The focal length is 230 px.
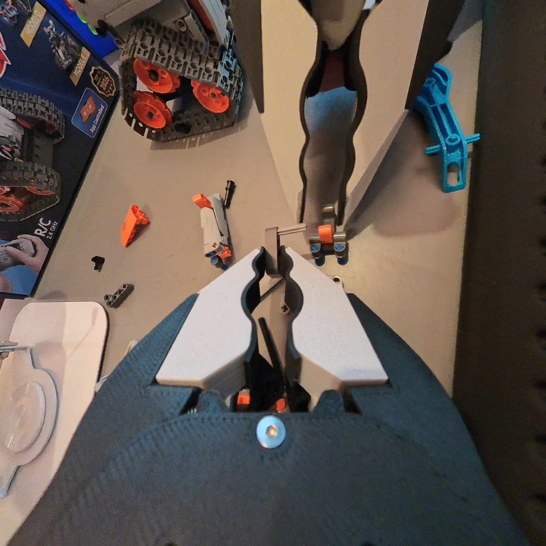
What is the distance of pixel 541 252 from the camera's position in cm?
10.9

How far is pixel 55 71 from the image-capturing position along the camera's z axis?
0.261 m

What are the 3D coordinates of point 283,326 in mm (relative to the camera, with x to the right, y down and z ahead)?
(7, 39, 166)

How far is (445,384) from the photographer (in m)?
0.126

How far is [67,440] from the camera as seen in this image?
0.210 meters

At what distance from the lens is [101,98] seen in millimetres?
303

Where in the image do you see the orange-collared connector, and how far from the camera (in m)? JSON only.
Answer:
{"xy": [326, 236], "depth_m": 0.146}

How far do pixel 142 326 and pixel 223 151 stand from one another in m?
0.185

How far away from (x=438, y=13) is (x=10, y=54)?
1.240 feet

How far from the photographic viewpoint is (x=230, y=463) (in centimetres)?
4.5

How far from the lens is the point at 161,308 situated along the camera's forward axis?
0.689ft

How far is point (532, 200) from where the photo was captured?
115 mm

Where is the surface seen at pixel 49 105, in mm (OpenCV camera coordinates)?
(-257, -192, 263)

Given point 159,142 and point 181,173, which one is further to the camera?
point 159,142

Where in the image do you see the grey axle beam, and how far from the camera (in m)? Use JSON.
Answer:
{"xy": [271, 236], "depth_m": 0.145}

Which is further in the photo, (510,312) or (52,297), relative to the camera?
(52,297)

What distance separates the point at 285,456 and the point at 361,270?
130mm

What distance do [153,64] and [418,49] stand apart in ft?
0.672

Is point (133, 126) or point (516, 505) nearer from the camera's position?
point (516, 505)
